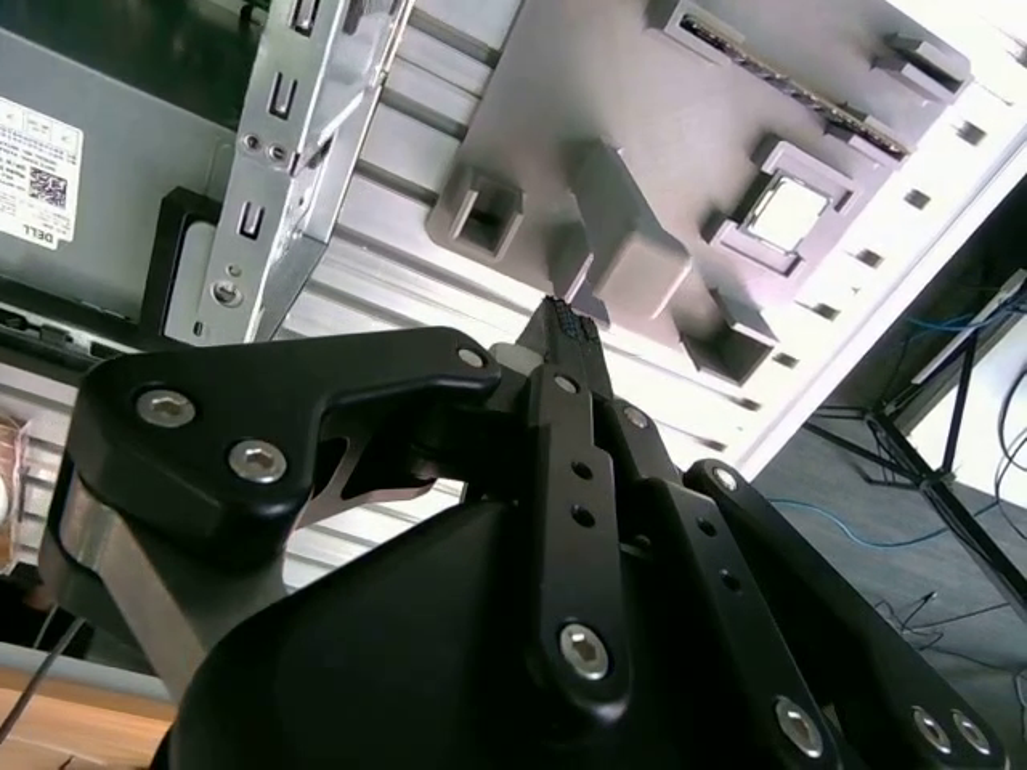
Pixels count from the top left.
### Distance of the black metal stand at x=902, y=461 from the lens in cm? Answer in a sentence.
It's roughly 126.0 cm from the lens.

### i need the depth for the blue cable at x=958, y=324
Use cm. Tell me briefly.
Maybe 137.2 cm.

